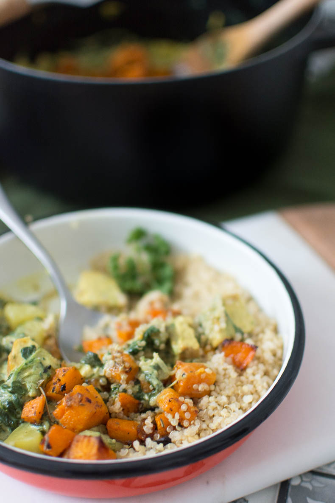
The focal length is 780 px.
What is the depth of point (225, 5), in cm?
70.5
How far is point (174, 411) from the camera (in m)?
0.400
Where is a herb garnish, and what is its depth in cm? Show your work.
Location: (143, 264)
Edge pixels: (141, 294), (146, 231)
Size in the image = sqrt((146 - 141)**2 + (294 - 231)**2) = 63 px
Physical size ~ 4.3 cm
Depth = focal length * physical size / size in the image = 780 * 4.3 / 63 = 53.2 cm
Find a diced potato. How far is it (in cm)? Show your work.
Location: (82, 409)
Edge pixels: (54, 415), (105, 404)
Size in the image = sqrt((105 - 54)**2 + (415 - 404)**2) = 52 px
Physical size ~ 2.7 cm
Depth = focal length * physical size / size in the image = 780 * 2.7 / 52 = 40.5 cm
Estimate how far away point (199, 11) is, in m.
0.718
